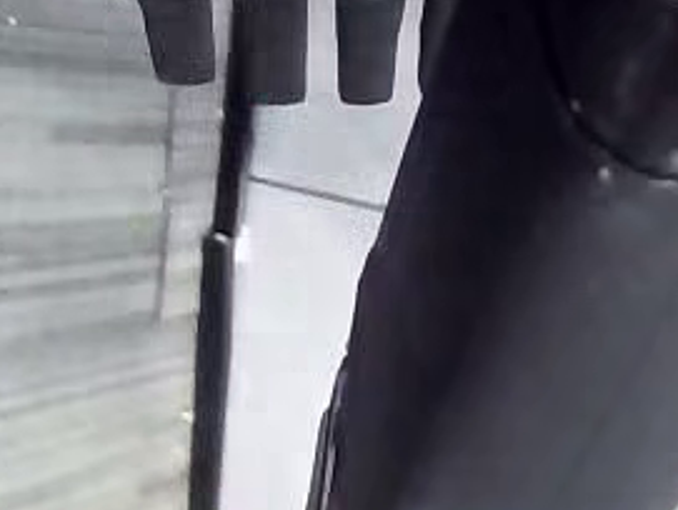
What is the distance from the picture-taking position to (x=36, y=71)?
70.7cm

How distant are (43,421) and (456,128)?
835mm

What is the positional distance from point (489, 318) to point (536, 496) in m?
0.017

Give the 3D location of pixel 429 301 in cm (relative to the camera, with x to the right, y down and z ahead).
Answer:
(0.7, 0.4, 6.1)

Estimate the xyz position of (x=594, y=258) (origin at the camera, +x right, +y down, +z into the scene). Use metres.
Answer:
(0.018, 0.000, 0.053)

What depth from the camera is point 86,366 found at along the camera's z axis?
0.832 metres

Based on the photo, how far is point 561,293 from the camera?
55mm

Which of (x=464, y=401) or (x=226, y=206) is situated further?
(x=226, y=206)

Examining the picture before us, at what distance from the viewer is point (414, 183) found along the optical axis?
2.41 inches

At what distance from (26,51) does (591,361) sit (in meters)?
0.732

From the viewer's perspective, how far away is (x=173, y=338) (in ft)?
2.978

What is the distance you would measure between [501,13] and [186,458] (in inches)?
38.34

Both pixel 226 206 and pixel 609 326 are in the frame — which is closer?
pixel 609 326

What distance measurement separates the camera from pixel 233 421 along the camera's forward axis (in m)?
0.985

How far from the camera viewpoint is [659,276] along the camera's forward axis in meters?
0.053

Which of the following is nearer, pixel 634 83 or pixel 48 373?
pixel 634 83

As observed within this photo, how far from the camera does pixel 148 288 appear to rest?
0.862 m

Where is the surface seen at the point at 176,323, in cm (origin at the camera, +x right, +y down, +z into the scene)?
(-18.6, 7.6, 90.2)

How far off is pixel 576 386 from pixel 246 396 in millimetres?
923

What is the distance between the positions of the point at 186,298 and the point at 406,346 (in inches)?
33.95

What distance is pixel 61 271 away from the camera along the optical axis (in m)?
0.782
